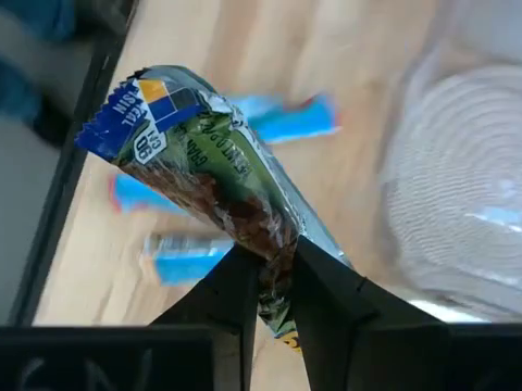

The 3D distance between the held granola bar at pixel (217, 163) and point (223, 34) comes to 0.23 m.
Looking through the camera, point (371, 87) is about 0.29 m away.
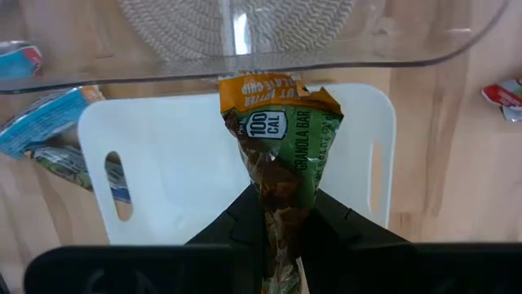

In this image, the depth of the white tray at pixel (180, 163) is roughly 0.25 m.
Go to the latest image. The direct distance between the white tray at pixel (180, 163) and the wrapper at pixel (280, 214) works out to 0.19 m.
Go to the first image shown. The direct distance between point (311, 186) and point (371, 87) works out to 0.09 m.
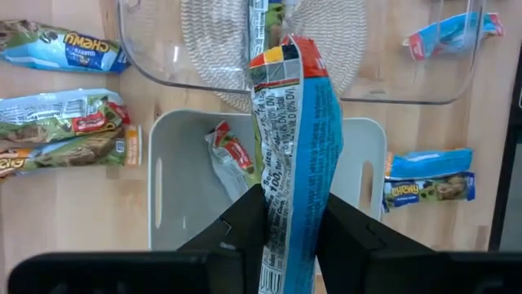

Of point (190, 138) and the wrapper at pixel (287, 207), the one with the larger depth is point (190, 138).
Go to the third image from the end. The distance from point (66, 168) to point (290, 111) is 0.18 m.
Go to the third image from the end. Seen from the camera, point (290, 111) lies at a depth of 0.26 m.
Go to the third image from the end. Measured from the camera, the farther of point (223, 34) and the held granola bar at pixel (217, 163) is point (223, 34).
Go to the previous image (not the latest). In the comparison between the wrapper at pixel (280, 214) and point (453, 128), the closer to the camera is the wrapper at pixel (280, 214).
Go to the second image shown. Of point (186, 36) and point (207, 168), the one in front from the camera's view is point (186, 36).
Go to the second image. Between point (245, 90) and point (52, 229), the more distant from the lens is point (52, 229).
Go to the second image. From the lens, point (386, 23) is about 0.20 m away.
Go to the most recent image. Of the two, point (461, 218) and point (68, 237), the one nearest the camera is point (68, 237).
